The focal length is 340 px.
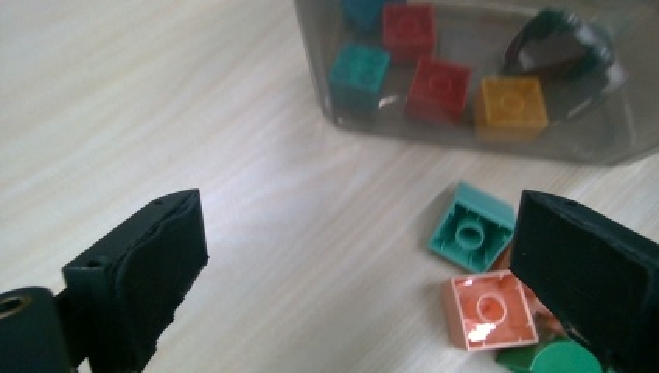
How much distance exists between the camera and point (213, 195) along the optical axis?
0.205 meters

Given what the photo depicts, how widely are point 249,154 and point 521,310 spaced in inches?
6.69

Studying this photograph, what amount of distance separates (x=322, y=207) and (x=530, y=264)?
0.126m

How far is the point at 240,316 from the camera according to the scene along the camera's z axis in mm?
178

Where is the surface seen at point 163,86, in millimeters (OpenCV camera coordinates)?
(-117, -71, 237)

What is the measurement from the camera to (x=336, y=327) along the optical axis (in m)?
0.175

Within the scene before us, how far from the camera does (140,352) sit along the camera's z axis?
0.064 meters

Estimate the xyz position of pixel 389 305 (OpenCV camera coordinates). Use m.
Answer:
(0.032, 0.062, 0.177)

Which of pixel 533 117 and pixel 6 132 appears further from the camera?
pixel 6 132

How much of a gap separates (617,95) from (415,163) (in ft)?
0.363

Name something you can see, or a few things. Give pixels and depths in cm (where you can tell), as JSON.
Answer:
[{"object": "red brick", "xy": [440, 87]}, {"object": "teal brick", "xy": [473, 237], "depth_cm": 17.5}, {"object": "salmon brick", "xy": [490, 310], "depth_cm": 15.6}]

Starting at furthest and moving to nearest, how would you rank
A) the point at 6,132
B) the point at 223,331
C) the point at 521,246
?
the point at 6,132
the point at 223,331
the point at 521,246

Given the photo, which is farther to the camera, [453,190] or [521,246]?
[453,190]

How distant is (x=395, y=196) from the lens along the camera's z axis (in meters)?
0.200

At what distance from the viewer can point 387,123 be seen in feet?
0.666

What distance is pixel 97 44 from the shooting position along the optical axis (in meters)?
0.255

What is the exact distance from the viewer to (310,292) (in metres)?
0.182

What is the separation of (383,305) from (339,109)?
11.1 centimetres
